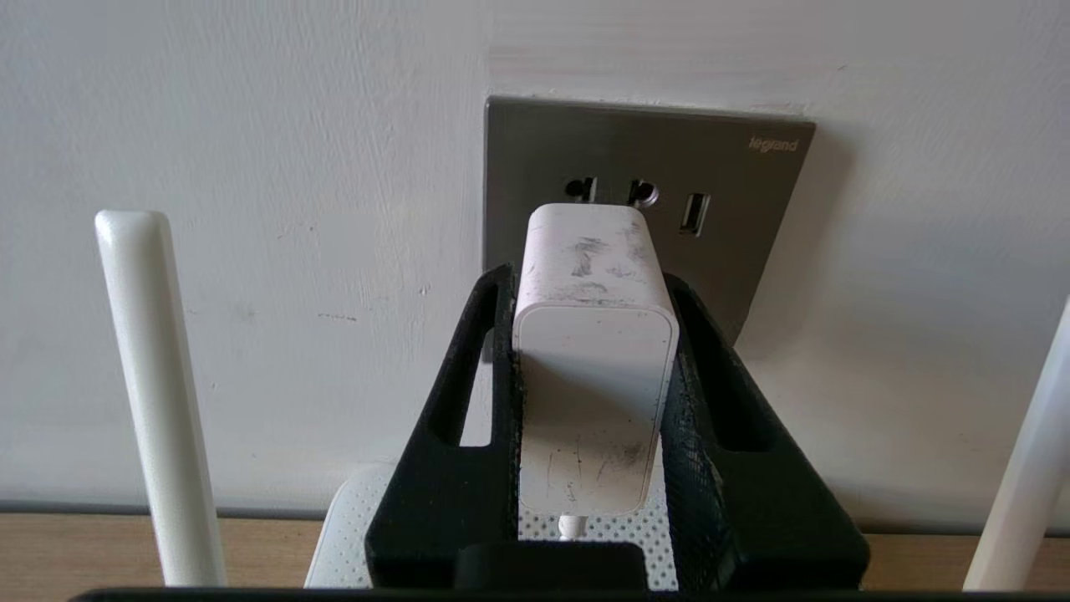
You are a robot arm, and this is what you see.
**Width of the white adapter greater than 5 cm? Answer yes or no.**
No.

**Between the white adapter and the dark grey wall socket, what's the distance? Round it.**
8 cm.

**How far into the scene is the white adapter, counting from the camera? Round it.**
10 cm.

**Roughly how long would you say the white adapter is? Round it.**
7 cm.

